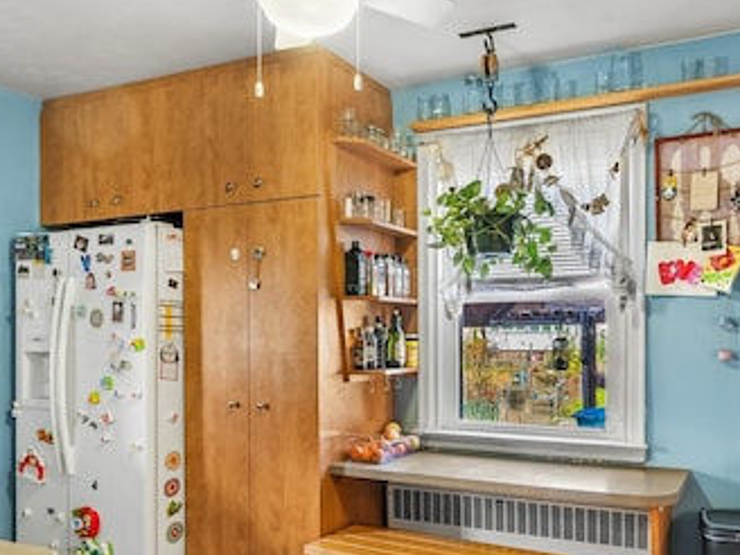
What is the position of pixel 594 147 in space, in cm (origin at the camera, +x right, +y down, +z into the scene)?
(103, -59, 302)

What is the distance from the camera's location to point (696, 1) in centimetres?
250

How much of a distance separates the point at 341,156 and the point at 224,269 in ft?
2.50

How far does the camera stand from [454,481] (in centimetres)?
273

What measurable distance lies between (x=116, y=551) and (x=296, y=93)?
88.6 inches

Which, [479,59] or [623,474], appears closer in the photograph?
[623,474]

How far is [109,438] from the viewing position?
3314mm

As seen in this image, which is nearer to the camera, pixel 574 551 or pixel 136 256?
pixel 574 551

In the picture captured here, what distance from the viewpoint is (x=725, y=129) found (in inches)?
107

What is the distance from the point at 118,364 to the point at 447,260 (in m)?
1.62

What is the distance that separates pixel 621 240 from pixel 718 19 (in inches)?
37.6

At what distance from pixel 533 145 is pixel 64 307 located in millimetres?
2368

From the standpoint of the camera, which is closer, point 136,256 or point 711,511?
point 711,511

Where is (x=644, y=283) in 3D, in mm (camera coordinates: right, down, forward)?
(1206, 24, 2843)

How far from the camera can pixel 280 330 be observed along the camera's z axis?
3.10 meters

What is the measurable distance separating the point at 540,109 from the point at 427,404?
152 centimetres

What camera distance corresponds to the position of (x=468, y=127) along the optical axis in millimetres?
3347

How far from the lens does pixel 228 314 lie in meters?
3.27

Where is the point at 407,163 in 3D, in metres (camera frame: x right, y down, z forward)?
(0.20, -0.56, 3.42)

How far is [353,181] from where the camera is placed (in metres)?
3.24

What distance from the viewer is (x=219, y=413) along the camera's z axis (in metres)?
3.27
